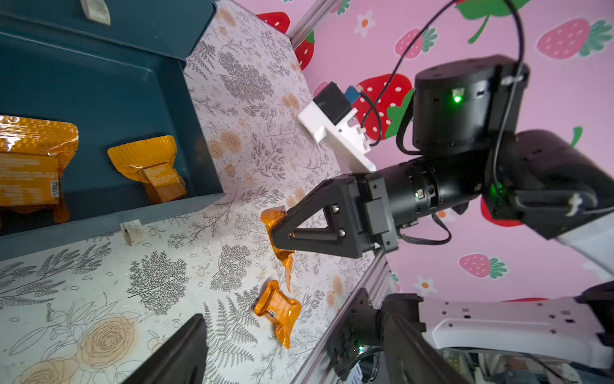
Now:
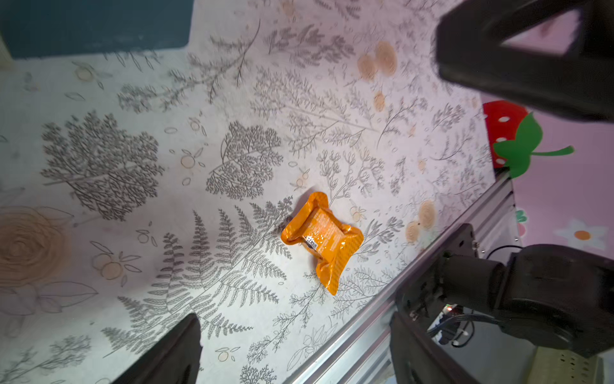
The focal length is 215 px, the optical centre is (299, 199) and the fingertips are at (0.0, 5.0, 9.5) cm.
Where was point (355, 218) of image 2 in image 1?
[295, 294]
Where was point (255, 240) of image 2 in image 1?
[238, 317]
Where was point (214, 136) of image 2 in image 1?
[214, 255]
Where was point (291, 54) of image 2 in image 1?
[252, 203]
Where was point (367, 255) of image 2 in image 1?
[305, 318]
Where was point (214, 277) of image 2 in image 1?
[215, 347]
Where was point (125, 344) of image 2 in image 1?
out of view
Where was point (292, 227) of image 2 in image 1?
[260, 305]
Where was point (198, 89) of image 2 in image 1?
[206, 230]
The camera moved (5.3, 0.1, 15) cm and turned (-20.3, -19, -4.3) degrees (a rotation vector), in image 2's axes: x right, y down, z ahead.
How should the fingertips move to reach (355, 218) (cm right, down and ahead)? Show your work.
Same point in image 1: (295, 294)
Lens distortion: small
With the camera's turn undone = (295, 294) rotated by (20.3, 19, 4.3) degrees = (362, 216)
Shift in x = 362 - 355 = 7 px, too small to triangulate
Estimated depth ~ 23.1 cm
Right of the camera = (x - centre x) * depth / focal length = (355 - 299) * 23.1 / 215 = 6.0 cm
Down from the camera = (y - centre y) * depth / focal length = (218 - 199) * 23.1 / 215 = 2.0 cm
From the fingertips = (right, down, depth) - fingertips = (6.0, 2.0, 23.1) - (0.0, 5.0, 9.5) = (6.0, -3.0, 13.6) cm
If I closed now, would that point be between the fingertips? no
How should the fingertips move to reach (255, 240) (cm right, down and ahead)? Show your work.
Same point in image 1: (238, 317)
Lens distortion: small
With the camera's turn undone = (238, 317) rotated by (20.3, 19, 4.3) degrees = (309, 226)
Shift in x = 309 - 255 = 54 px
Pixels from centre = 309 - 299 = 10 px
Depth = (focal length * move right - pixels from centre * move ahead) / shift = (215 * 5.3 - 10 * 15) / 54 = (1139.5 - 150) / 54 = 989.5 / 54 = 18.3 cm
Right of the camera ~ -3.7 cm
Down from the camera ~ 3.3 cm
From the fingertips = (right, down, depth) - fingertips = (-3.7, 3.3, 18.3) - (0.0, 5.0, 9.5) = (-3.7, -1.7, 8.8) cm
If I closed now, would that point be between the fingertips? no
